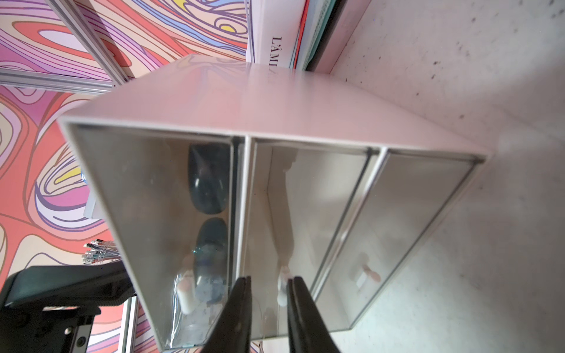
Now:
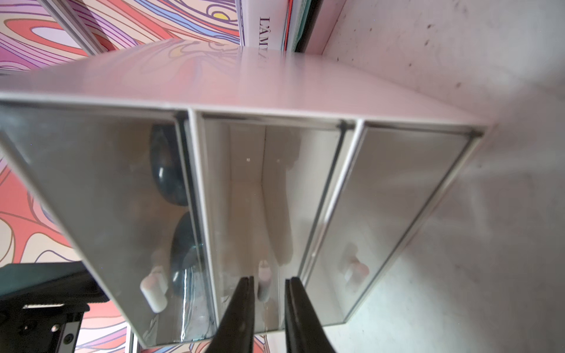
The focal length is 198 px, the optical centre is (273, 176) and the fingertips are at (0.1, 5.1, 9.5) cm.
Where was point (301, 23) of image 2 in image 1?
[314, 46]
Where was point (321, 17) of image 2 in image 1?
[332, 42]
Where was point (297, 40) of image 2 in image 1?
[308, 60]
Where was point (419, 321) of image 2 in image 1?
[425, 326]
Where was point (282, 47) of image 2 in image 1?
[292, 64]
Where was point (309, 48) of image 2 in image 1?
[319, 68]
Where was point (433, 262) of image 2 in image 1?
[438, 271]
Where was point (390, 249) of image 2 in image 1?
[399, 260]
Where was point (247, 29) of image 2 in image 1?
[259, 47]
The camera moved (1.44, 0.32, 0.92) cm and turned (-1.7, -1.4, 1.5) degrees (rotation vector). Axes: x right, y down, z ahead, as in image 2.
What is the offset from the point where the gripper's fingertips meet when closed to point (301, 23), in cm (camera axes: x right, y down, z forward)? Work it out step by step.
In image 1: (314, 46)
Lens distortion: small
Corrected for the turn = (314, 46) rotated by (1.7, 1.4, -1.5) degrees = (316, 36)
Shift in x = 316 - 301 = 15 px
Pixels from centre = 316 - 273 = 43 px
Depth = (focal length × move right - pixels from centre × move ahead) / shift = (198 × 1.44 - 43 × 0.92) / 15 = (285.12 - 39.56) / 15 = 245.56 / 15 = 16.4 cm
Right of the camera ≈ 2.4 cm
Down from the camera ≈ -11.9 cm
From the fingertips = (right, down, depth) - fingertips = (2.4, -11.9, 16.4) - (0.1, 5.1, 9.5) = (2.3, -17.0, 6.9) cm
Between the fingers? no
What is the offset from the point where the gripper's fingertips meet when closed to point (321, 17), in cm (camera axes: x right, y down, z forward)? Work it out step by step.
In image 1: (332, 42)
Lens distortion: small
Corrected for the turn = (332, 42) rotated by (1.7, 1.4, -1.5) degrees = (335, 31)
Shift in x = 335 - 321 = 14 px
Pixels from centre = 335 - 273 = 62 px
Depth = (focal length × move right - pixels from centre × move ahead) / shift = (198 × 1.44 - 62 × 0.92) / 14 = (285.12 - 57.04) / 14 = 228.08 / 14 = 16.3 cm
Right of the camera ≈ 4.0 cm
Down from the camera ≈ -12.2 cm
From the fingertips = (right, down, depth) - fingertips = (4.0, -12.2, 16.3) - (0.1, 5.1, 9.5) = (3.9, -17.3, 6.8) cm
Between the fingers? no
